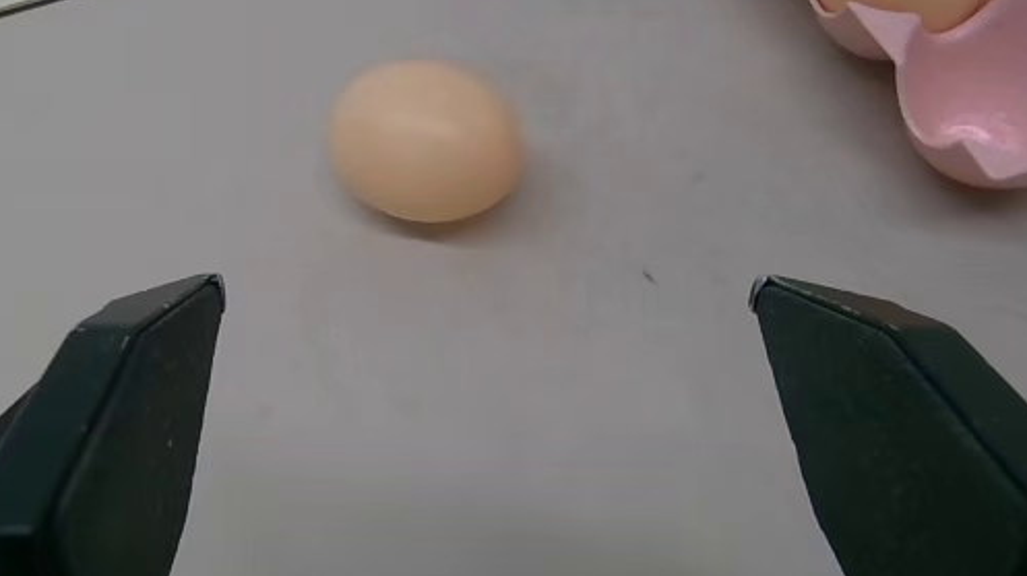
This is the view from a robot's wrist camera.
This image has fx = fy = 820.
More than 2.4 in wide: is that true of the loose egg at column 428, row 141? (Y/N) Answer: N
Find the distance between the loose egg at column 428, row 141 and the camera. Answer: Approximately 0.180 m.
